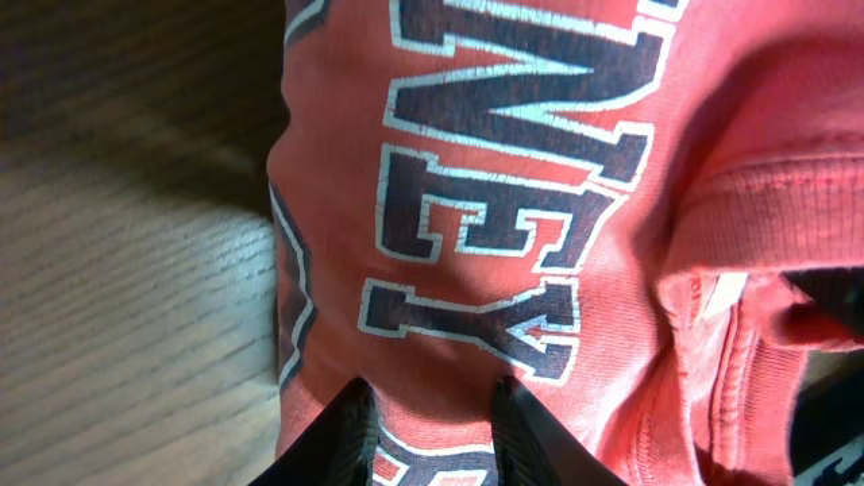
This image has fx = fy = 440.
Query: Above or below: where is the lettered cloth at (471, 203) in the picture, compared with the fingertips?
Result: Above.
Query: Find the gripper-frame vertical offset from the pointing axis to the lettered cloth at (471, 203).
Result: 46mm up.
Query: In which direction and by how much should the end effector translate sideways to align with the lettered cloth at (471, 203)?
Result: 7mm right.
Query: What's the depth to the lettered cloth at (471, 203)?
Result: 75mm.
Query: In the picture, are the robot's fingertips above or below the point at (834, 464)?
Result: Above.
